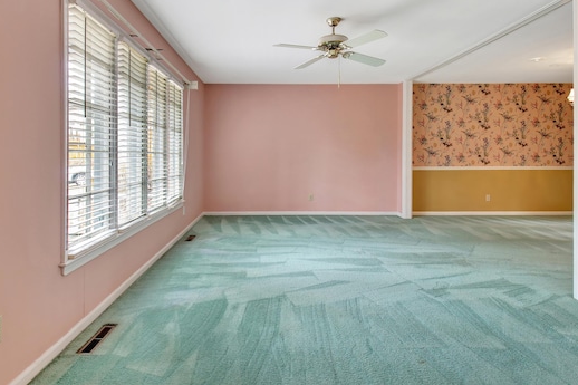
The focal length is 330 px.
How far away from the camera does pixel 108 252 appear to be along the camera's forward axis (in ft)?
7.90

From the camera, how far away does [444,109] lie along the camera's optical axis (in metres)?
6.37

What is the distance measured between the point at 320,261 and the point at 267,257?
23.6 inches

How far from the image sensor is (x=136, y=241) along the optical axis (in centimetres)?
297

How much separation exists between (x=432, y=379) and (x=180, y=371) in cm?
127

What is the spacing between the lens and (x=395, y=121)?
6.38 metres

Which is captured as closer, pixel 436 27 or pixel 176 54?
pixel 436 27

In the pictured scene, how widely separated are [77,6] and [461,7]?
3185mm

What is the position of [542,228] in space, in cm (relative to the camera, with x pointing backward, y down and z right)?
(-548, 56, 403)

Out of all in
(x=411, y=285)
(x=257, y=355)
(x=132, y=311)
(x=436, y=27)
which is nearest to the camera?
(x=257, y=355)

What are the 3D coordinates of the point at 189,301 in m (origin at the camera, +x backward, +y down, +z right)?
(-2.51, 0.83, -0.77)

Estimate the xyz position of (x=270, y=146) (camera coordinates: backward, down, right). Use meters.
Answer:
(-6.29, -0.89, -0.37)

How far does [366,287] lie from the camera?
2922 mm

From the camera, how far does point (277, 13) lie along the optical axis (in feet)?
10.2

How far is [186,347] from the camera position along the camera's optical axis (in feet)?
6.23

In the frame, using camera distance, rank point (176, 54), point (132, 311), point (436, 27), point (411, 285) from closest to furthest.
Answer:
point (132, 311) → point (411, 285) → point (436, 27) → point (176, 54)

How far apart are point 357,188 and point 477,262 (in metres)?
3.00

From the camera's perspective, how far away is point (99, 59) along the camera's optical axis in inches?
88.1

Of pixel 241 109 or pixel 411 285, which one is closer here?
pixel 411 285

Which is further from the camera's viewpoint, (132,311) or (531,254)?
(531,254)

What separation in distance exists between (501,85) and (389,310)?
5.94 metres

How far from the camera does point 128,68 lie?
2.68 m

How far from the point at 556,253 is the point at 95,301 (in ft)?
15.8
